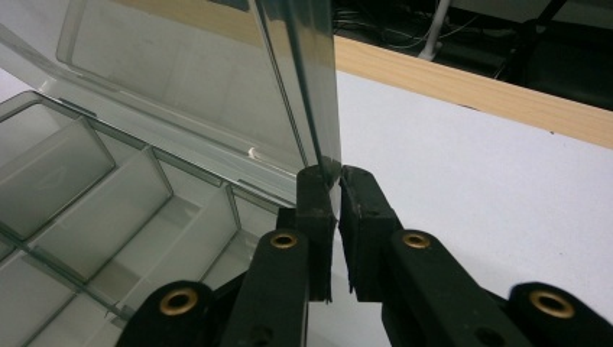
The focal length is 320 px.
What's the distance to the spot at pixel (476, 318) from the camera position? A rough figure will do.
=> 0.05m
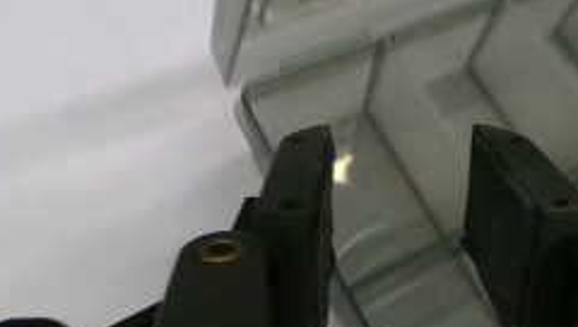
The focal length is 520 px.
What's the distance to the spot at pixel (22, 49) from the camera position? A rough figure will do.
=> 0.21m
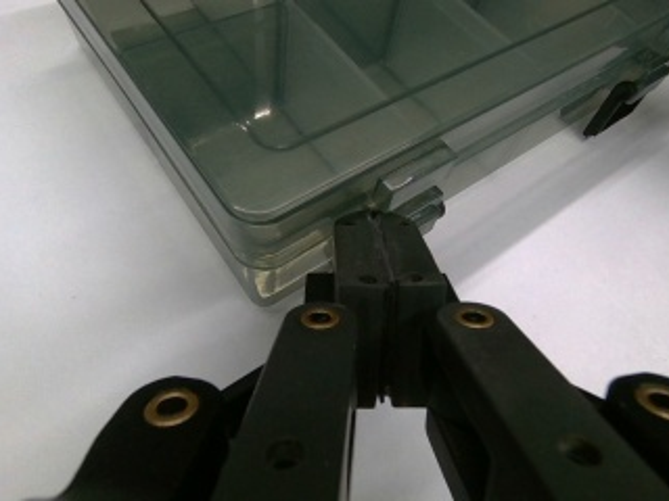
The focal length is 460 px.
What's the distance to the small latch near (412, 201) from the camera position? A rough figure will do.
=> 0.10m
